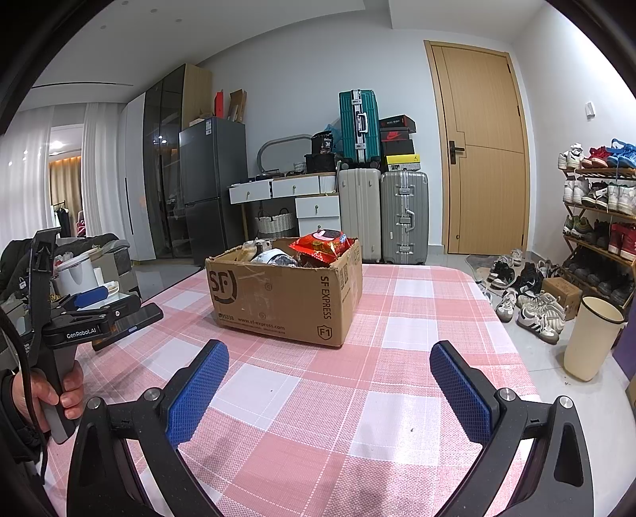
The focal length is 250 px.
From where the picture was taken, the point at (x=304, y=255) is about 35 centimetres away.
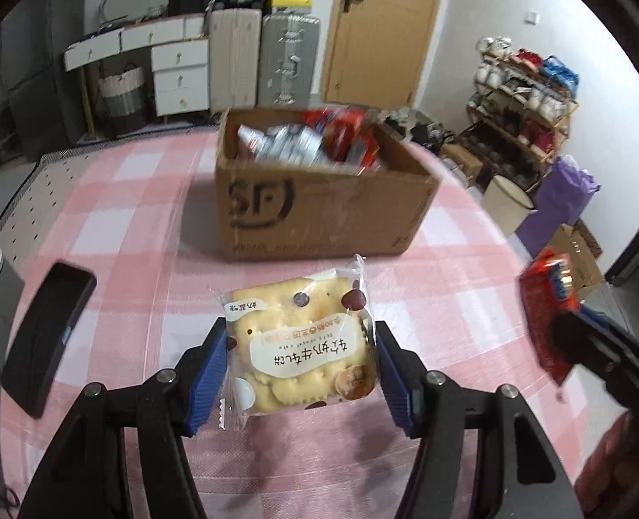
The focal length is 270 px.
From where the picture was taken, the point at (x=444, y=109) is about 227 centimetres away.
